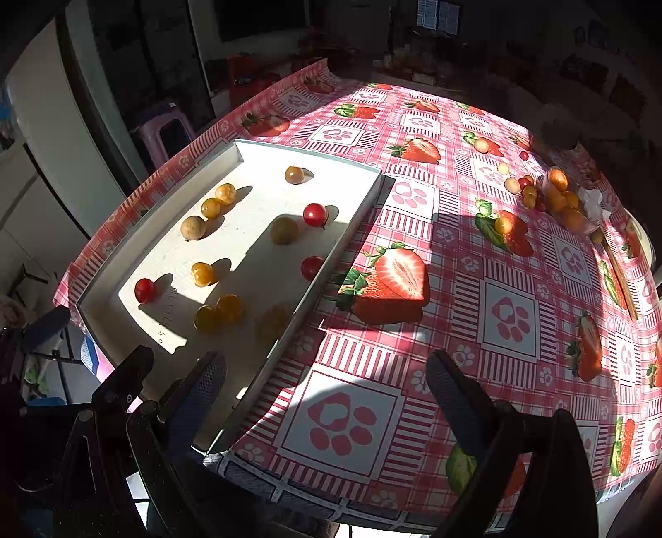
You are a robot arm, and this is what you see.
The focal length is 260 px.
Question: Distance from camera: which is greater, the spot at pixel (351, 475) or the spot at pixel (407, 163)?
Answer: the spot at pixel (407, 163)

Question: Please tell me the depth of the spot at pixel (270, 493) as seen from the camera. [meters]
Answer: 0.125 meters

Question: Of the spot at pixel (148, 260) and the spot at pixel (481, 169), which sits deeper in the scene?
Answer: the spot at pixel (481, 169)

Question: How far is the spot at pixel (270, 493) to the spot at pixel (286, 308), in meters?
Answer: 0.142 meters

